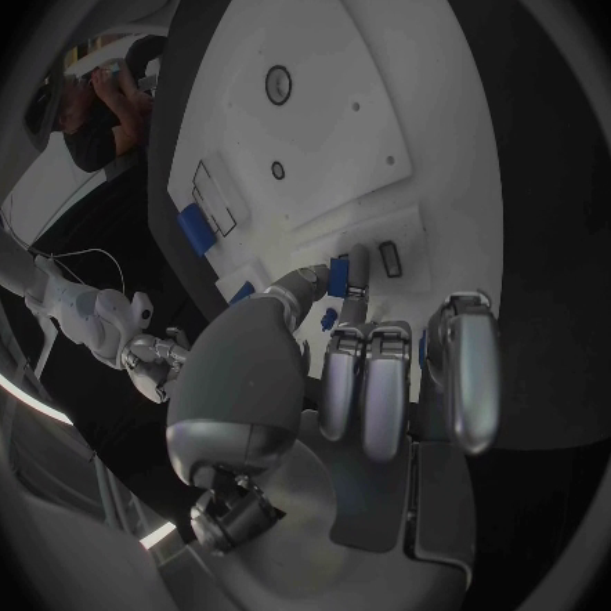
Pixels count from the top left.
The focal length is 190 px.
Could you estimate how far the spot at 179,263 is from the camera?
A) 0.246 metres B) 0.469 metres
B) 0.469 metres

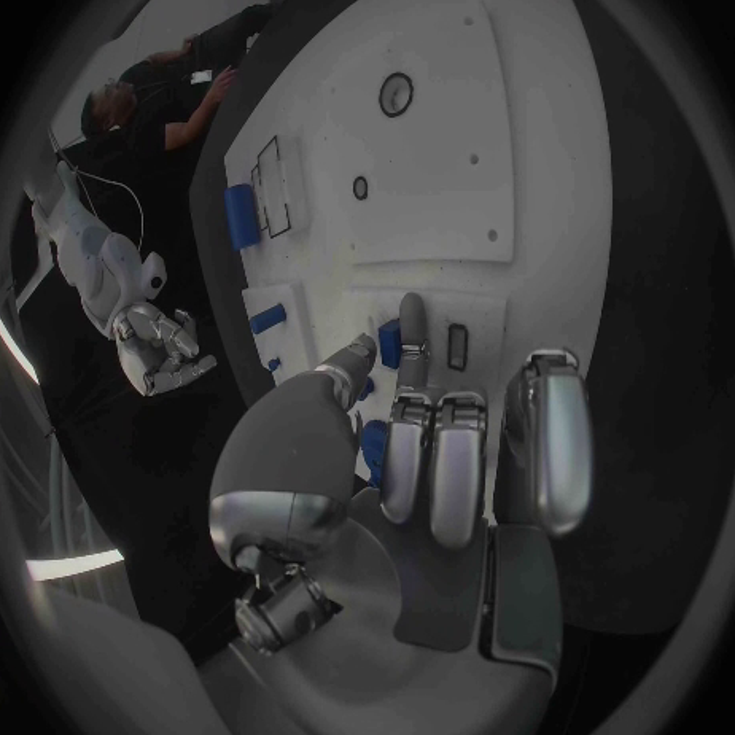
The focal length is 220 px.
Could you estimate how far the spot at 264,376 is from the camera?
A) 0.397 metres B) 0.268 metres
A) 0.397 metres

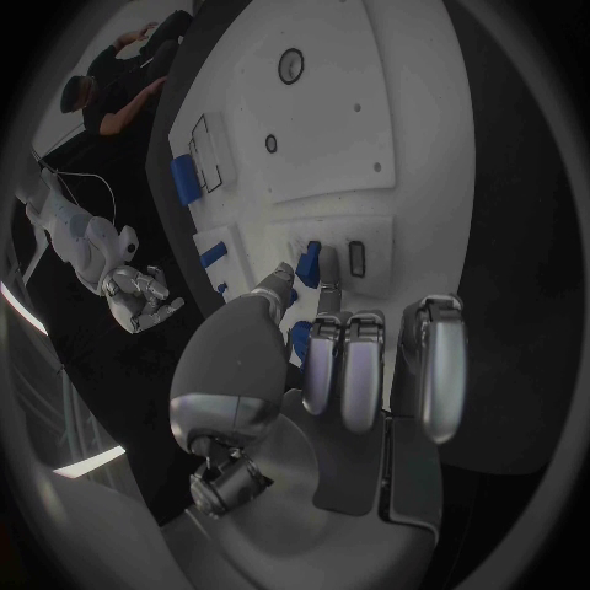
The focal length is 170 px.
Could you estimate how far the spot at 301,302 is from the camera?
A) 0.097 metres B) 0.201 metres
B) 0.201 metres

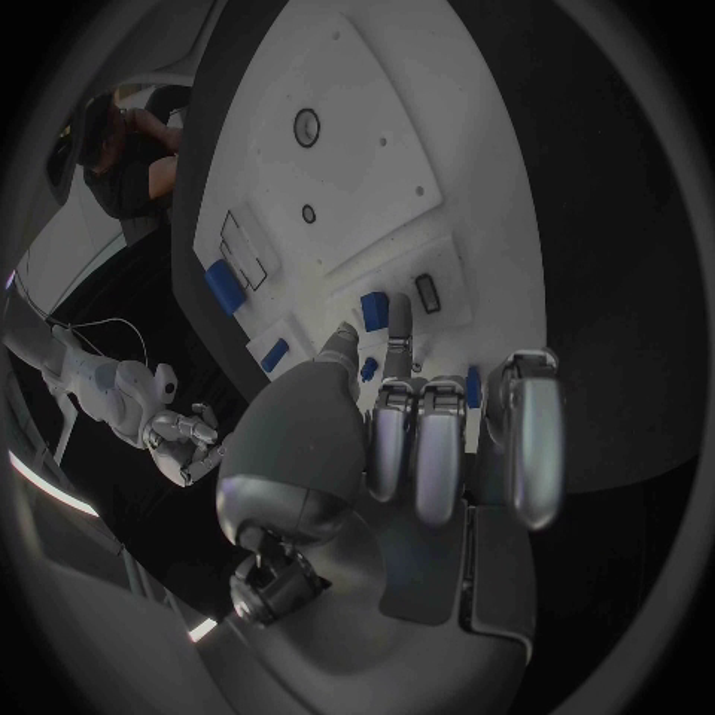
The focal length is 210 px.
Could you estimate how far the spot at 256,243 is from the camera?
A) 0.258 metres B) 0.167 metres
B) 0.167 metres

